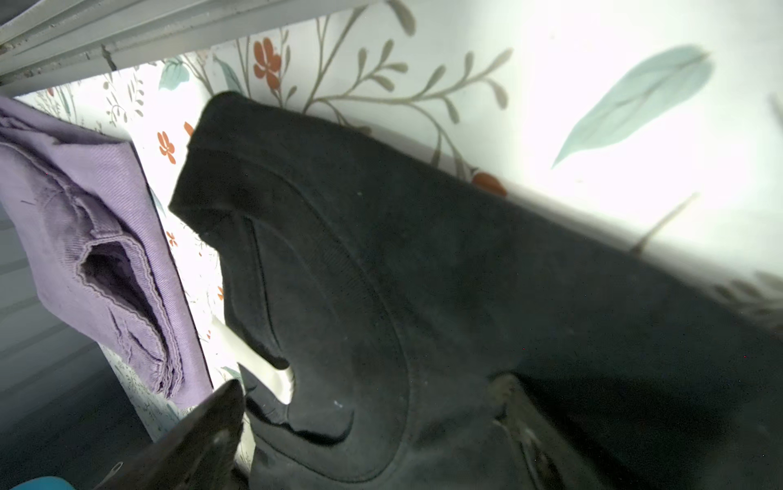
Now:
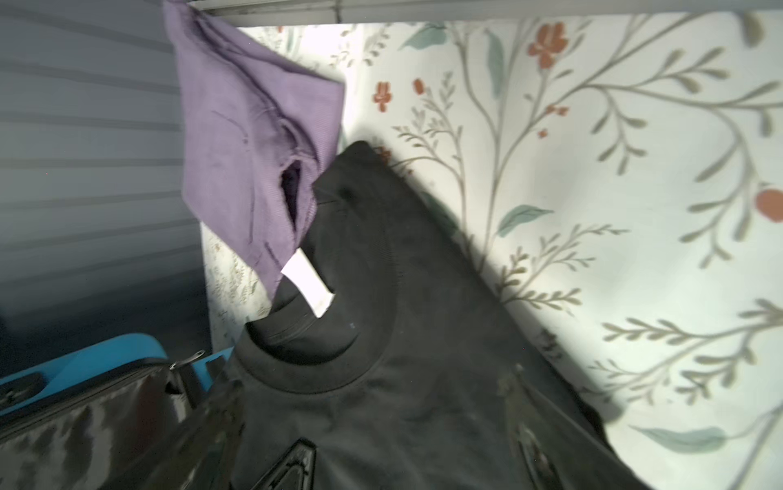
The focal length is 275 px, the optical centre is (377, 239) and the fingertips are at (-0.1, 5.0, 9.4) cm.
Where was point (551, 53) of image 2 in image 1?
[274, 72]
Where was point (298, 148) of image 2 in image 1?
[94, 231]
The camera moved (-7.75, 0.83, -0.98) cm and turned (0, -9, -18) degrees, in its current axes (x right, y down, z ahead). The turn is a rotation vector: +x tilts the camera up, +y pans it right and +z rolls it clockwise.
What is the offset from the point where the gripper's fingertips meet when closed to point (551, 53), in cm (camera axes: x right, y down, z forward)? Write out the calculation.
Same point in image 1: (274, 72)
Lens distortion: small
With the camera's turn undone = (274, 72) rotated by (0, 9, 18) degrees = (374, 61)
Disparity in x = 374 − 551 = -177 px
Pixels from centre = 374 − 377 = -3 px
Depth = (focal length × move right − pixels from centre × move ahead) / disparity = (275 × (-7.75) − (-3) × (-0.98)) / (-177) = (-2131.25 − 2.94) / (-177) = -2134.19 / (-177) = 12.1 cm
Right of the camera ≈ 7.7 cm
Down from the camera ≈ -7.7 cm
Offset = (right, down, depth) − fingertips = (7.7, -7.7, 12.1) − (-0.1, 5.0, 9.4) = (7.8, -12.7, 2.7) cm
Would closing now pinch that exact spot? no
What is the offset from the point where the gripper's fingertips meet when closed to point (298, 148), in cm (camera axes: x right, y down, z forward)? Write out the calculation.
Same point in image 1: (94, 231)
Lens distortion: small
With the camera's turn undone = (94, 231) rotated by (0, 9, 18) degrees = (184, 162)
Disparity in x = 184 − 298 = -114 px
Pixels from centre = 184 − 377 = -193 px
Depth = (focal length × move right − pixels from centre × move ahead) / disparity = (275 × (-7.75) − (-193) × (-0.98)) / (-114) = (-2131.25 − 189.14) / (-114) = -2320.39 / (-114) = 20.4 cm
Right of the camera ≈ -5.9 cm
Down from the camera ≈ -6.3 cm
Offset = (right, down, depth) − fingertips = (-5.9, -6.3, 20.4) − (-0.1, 5.0, 9.4) = (-5.8, -11.3, 11.0) cm
Would closing now pinch that exact spot? no
